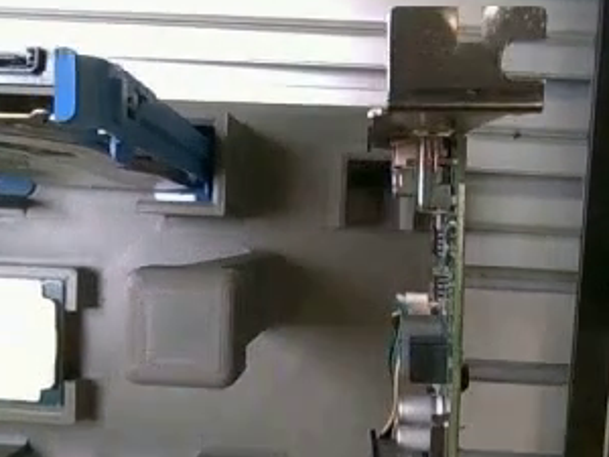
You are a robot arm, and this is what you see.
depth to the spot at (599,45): 31.2 cm
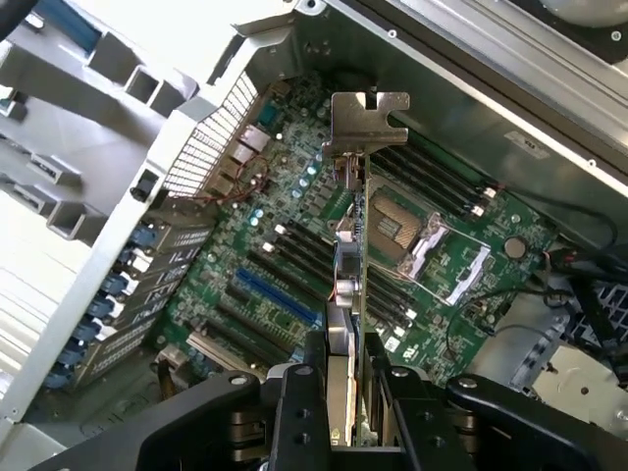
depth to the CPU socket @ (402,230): 37.4 cm
